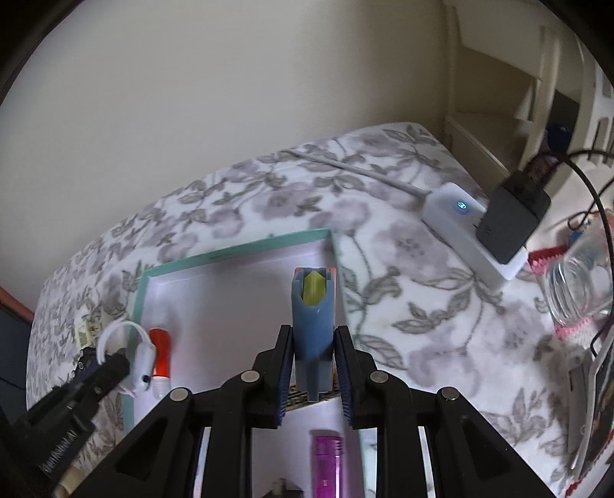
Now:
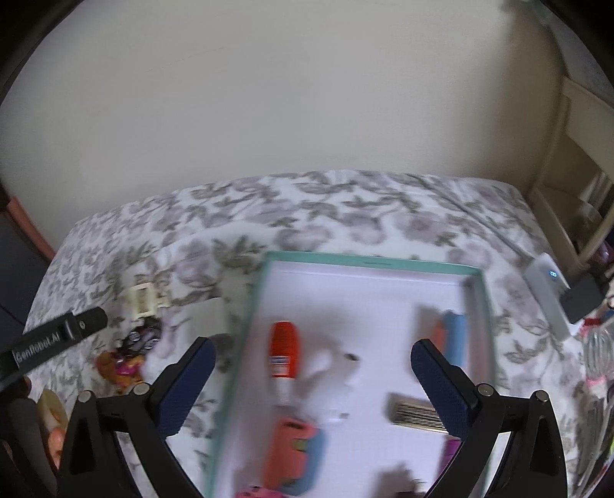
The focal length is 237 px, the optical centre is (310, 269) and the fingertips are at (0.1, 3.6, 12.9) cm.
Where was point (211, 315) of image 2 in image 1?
[116, 335]
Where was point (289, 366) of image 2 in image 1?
[158, 368]
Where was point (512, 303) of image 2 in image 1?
[403, 256]
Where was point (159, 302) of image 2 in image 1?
[94, 333]
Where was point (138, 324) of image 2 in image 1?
[81, 355]
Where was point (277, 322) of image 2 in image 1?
[150, 330]
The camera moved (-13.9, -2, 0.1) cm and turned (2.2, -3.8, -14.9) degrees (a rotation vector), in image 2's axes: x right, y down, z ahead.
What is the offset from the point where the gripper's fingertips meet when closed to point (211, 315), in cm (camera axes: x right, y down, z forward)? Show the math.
Same point in image 1: (116, 335)
Lens distortion: too large to triangulate
Depth by eye ≈ 24.7 cm
Right of the camera ≈ -11.2 cm
Down from the camera ≈ 5.2 cm
Offset = (right, down, depth) - fingertips = (-11.2, 5.2, 24.7) - (0.1, 3.6, 12.9) = (-11.3, 1.6, 11.8) cm
Between the fingers? no
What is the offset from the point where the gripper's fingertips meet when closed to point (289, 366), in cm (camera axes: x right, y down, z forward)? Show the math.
Same point in image 1: (158, 368)
Lens distortion: too large to triangulate
Depth by eye ≈ 18.8 cm
Right of the camera ≈ -1.8 cm
Down from the camera ≈ 8.2 cm
Offset = (right, down, depth) - fingertips = (-1.8, 8.2, 18.8) - (0.1, 3.6, 12.9) = (-1.9, 4.6, 5.9) cm
Between the fingers? no
